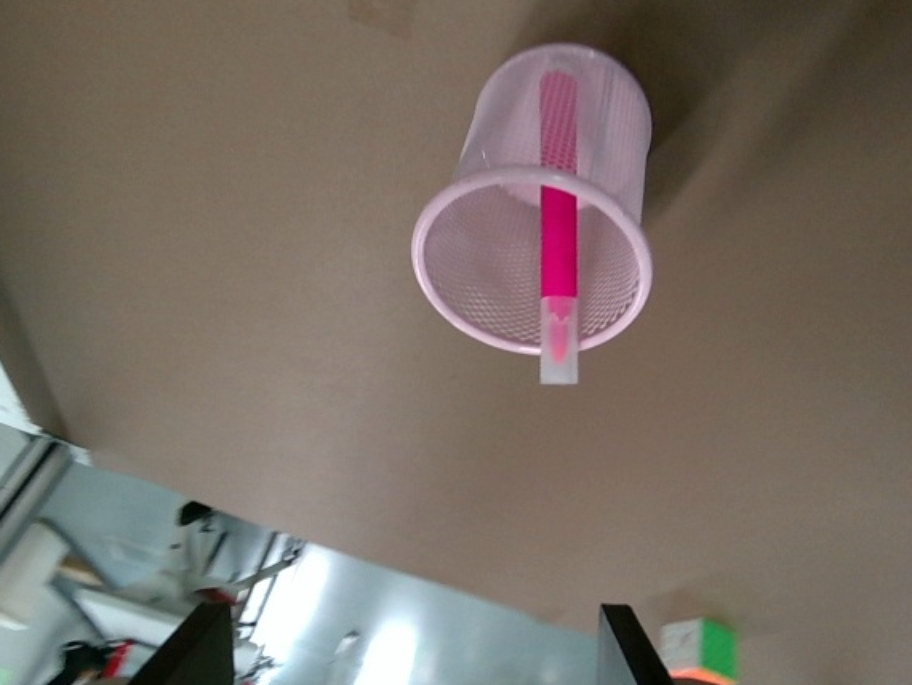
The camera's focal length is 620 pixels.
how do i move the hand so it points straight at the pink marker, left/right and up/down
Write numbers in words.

five centimetres right, then seventeen centimetres up

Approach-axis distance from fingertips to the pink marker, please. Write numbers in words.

eight centimetres

